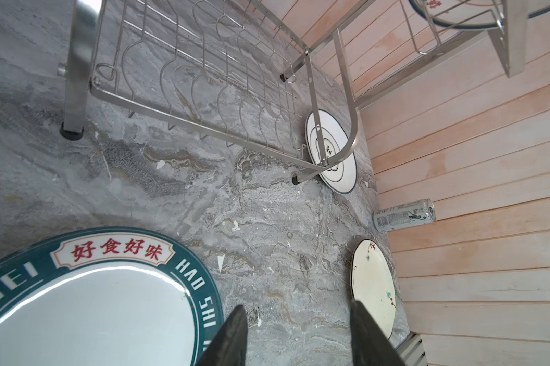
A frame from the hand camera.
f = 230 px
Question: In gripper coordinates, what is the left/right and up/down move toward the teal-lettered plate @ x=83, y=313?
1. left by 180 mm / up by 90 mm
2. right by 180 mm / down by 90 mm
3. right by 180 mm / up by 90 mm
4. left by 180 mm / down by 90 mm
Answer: 4

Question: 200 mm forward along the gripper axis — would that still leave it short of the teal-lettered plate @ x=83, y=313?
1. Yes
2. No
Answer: 2

